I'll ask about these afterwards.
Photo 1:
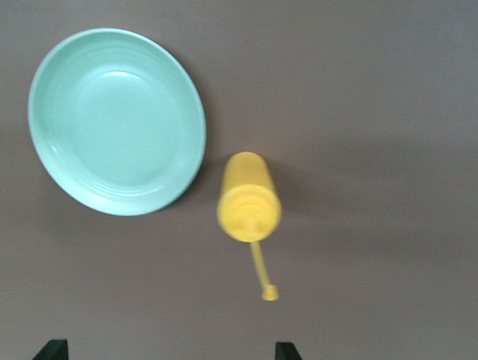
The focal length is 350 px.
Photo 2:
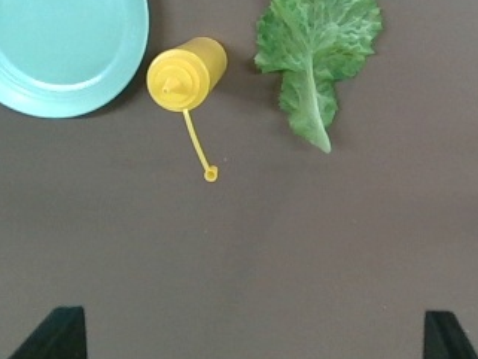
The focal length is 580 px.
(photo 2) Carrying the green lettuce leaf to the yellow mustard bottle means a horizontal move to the left in the frame.
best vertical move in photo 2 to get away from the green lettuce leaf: down
